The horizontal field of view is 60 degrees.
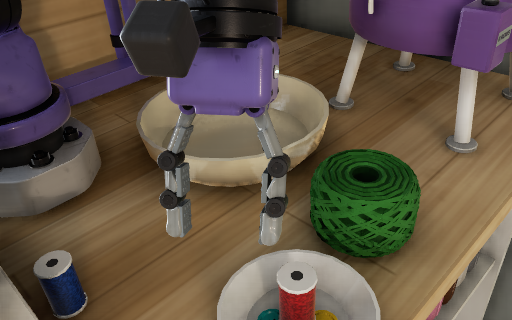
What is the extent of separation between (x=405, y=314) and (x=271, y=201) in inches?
6.27

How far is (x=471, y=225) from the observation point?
0.428 m

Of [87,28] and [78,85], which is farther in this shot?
[87,28]

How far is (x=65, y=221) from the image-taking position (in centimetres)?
46.6

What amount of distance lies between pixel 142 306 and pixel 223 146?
0.242m

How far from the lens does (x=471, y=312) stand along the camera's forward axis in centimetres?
94.7

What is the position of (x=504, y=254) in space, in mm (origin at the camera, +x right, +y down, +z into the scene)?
(465, 177, 836)

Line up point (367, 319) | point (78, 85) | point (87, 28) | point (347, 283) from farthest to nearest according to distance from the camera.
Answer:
point (87, 28)
point (78, 85)
point (347, 283)
point (367, 319)

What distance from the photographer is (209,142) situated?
57.2 centimetres

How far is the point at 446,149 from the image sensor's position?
1.770 feet

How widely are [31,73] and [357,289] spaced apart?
0.376m

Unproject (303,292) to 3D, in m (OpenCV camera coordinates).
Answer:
(0.032, 0.090, 0.302)

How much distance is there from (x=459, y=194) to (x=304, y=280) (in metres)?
0.244

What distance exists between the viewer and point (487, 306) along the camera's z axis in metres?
0.958

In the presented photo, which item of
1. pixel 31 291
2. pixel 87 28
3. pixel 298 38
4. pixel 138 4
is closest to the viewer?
pixel 138 4

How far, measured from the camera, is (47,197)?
1.560 feet

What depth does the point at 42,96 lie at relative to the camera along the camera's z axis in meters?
0.465

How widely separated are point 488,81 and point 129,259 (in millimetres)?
590

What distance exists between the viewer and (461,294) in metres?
0.785

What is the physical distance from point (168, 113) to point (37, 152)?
18.9cm

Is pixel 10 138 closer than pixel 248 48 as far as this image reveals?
No

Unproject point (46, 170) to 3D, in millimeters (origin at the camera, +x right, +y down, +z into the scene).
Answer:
(-218, 11, 466)

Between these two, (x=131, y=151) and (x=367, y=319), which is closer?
(x=367, y=319)
